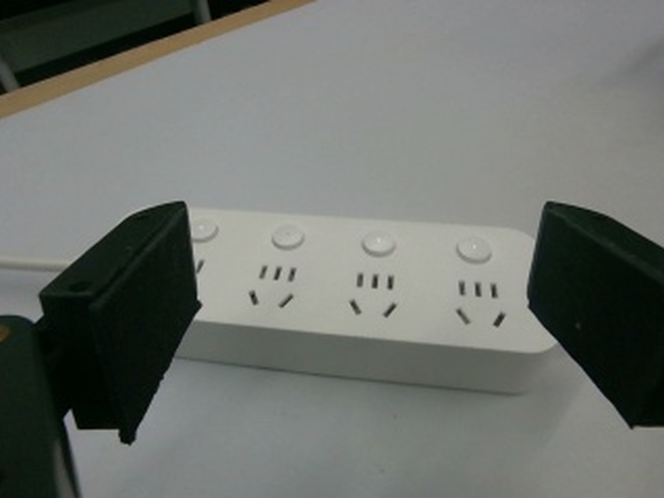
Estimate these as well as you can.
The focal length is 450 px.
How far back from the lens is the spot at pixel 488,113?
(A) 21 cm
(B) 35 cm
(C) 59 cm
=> B
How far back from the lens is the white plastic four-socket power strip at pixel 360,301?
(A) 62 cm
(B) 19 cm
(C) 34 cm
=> B
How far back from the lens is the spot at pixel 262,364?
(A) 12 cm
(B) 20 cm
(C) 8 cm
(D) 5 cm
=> B
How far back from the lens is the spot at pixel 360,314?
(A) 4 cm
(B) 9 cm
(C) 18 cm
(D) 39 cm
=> C
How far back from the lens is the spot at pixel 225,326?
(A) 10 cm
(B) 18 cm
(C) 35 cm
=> B
